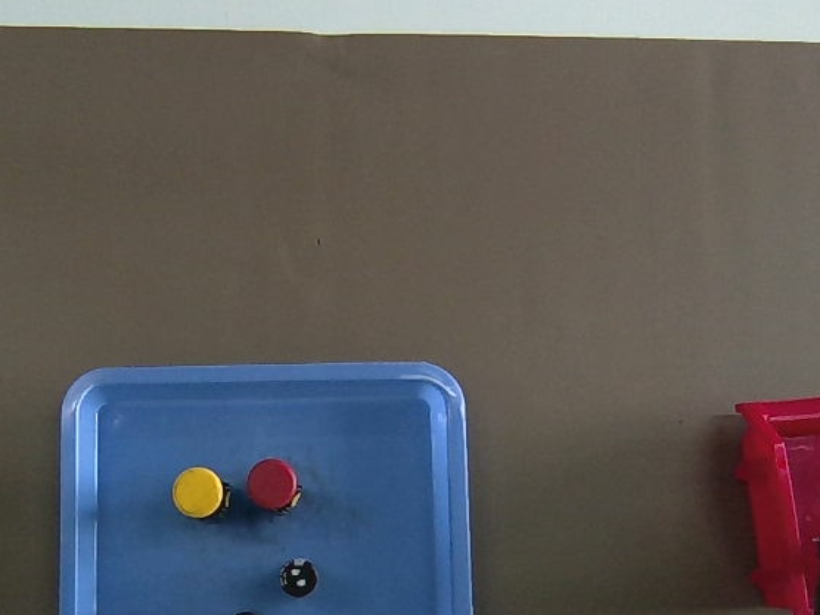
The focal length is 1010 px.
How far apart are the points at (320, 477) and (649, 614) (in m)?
0.297
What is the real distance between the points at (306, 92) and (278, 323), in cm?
21.0
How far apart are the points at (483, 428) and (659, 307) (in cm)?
19.1
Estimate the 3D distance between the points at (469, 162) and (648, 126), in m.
0.161
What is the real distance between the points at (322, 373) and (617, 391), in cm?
25.5
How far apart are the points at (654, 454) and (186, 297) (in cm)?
42.1
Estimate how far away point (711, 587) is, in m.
0.844
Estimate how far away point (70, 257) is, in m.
0.880
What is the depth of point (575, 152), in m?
0.887
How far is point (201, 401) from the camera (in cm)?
85.7
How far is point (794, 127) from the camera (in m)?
0.887
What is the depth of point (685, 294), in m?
0.877
